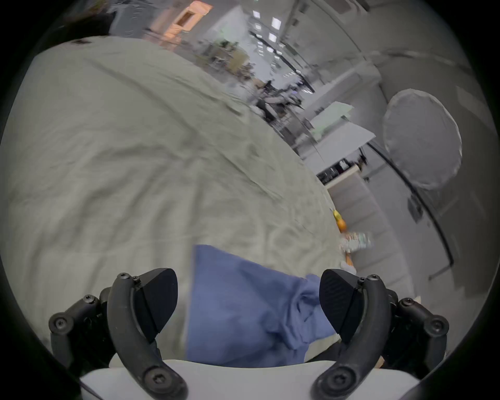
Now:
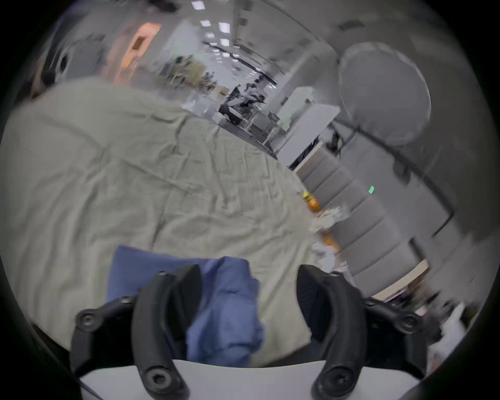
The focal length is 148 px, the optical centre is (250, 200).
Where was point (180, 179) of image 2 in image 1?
[267, 186]
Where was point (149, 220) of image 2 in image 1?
[258, 229]
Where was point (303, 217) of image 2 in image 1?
[335, 235]
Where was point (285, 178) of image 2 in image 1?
[321, 193]
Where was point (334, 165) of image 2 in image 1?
[364, 192]
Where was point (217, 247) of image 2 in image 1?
[297, 259]
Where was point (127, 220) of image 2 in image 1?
[242, 228]
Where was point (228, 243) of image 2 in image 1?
[303, 254]
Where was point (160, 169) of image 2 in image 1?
[251, 172]
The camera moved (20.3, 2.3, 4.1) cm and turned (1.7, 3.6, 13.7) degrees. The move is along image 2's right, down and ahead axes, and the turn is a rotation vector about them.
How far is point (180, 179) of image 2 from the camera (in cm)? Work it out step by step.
Same point in image 1: (267, 186)
Lens distortion: too large to triangulate
Depth ≈ 37.4 cm
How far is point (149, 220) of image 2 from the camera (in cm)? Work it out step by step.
Same point in image 1: (258, 229)
Lens distortion: too large to triangulate
Depth ≈ 23.7 cm
